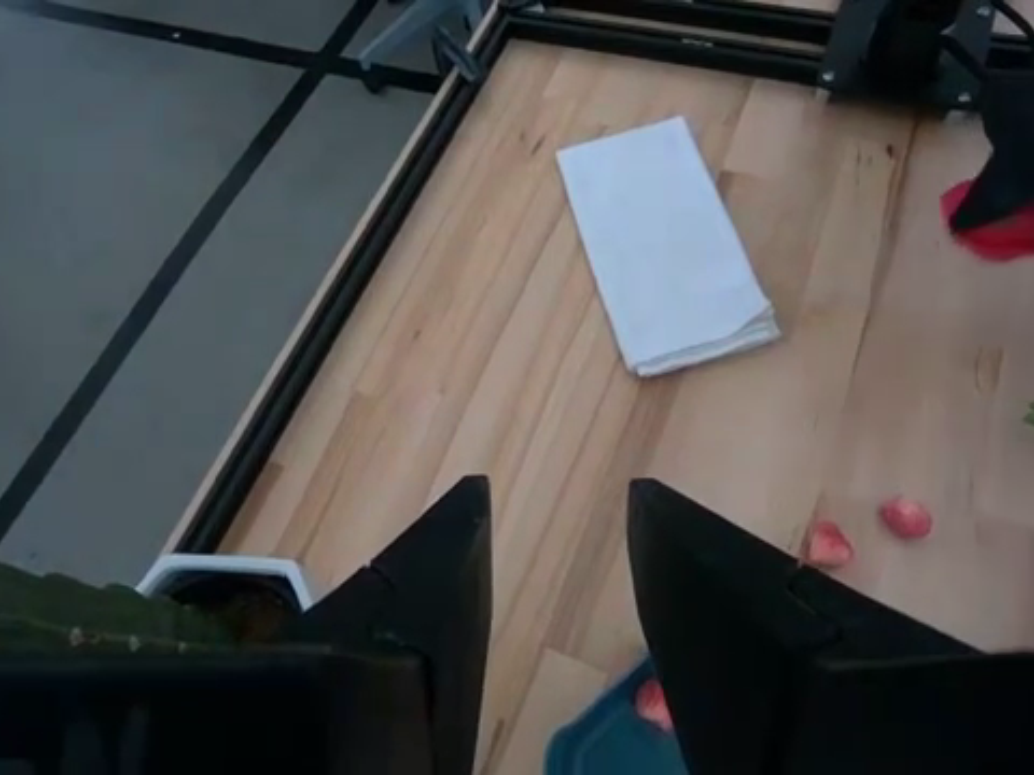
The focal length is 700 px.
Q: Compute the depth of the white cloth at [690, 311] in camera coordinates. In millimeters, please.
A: 530
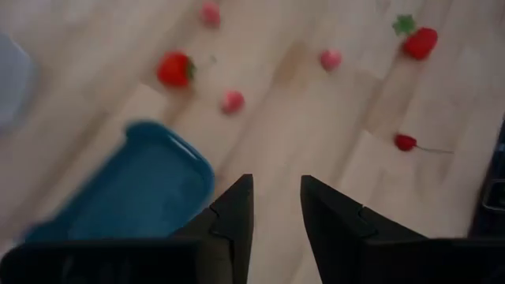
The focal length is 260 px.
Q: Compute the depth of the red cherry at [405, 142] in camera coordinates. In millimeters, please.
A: 340
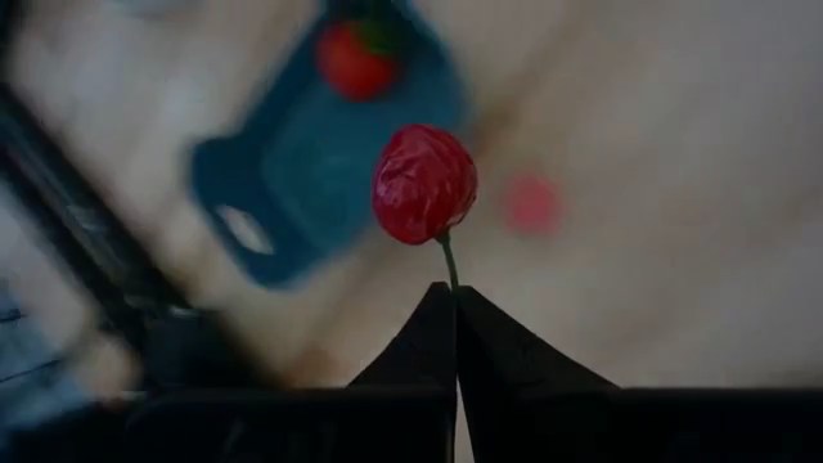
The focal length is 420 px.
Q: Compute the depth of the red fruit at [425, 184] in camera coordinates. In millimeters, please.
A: 88
